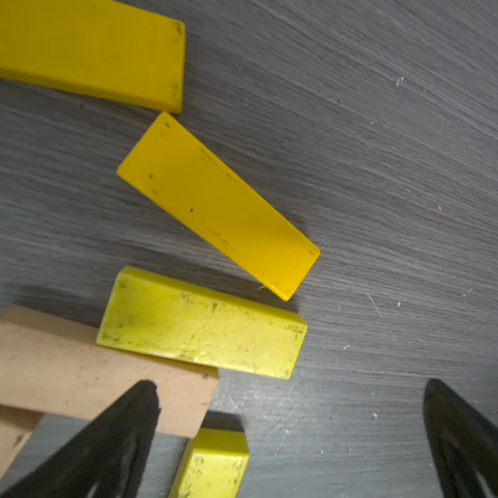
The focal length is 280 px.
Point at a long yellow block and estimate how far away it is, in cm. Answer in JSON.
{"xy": [166, 317], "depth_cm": 11.9}
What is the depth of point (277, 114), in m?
0.138
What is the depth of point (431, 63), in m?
0.163
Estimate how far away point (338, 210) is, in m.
0.155
